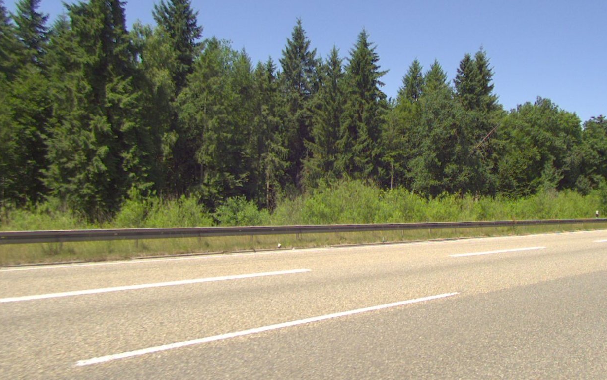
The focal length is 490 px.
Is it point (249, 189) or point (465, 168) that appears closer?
point (249, 189)

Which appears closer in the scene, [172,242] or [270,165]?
[172,242]

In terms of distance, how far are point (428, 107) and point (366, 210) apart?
143ft

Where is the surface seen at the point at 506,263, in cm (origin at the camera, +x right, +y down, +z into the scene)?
(554, 191, 1309)

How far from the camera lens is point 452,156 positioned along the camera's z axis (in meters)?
66.7

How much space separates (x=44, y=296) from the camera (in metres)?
7.98

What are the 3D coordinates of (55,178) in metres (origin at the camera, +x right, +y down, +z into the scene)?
(-21.81, -0.91, 43.94)

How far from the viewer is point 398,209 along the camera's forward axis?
31013mm

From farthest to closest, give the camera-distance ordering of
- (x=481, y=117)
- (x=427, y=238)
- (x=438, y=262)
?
(x=481, y=117) → (x=427, y=238) → (x=438, y=262)

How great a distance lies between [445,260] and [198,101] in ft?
151

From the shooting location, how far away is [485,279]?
32.8ft

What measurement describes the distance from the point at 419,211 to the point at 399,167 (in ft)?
163

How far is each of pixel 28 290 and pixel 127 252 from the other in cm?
521

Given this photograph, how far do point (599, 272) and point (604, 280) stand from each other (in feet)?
4.90

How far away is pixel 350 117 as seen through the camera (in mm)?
63560

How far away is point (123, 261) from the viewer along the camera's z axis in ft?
43.1

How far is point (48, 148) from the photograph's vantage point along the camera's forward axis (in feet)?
149

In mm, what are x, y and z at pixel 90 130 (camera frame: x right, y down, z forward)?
(-18382, -4927, 43236)

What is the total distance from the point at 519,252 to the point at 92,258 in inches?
525

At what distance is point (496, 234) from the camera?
25.5 meters

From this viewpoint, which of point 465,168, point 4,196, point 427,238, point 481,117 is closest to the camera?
point 427,238

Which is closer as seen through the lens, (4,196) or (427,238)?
(427,238)

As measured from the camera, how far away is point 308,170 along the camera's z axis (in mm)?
58661
